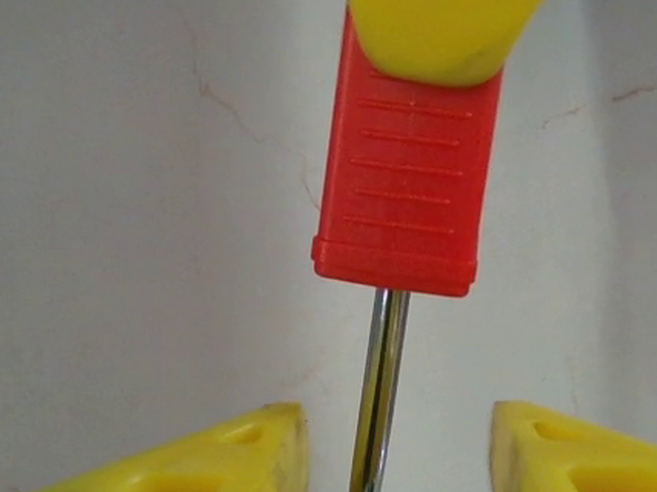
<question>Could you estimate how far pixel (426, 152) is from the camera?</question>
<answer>About 7.1 cm.</answer>
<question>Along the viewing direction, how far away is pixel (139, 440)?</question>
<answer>About 22.7 cm.</answer>
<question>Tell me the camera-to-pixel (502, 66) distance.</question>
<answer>About 6.7 cm.</answer>
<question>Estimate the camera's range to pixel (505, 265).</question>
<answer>About 19.4 cm.</answer>
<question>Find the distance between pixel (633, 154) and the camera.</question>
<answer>About 18.3 cm.</answer>
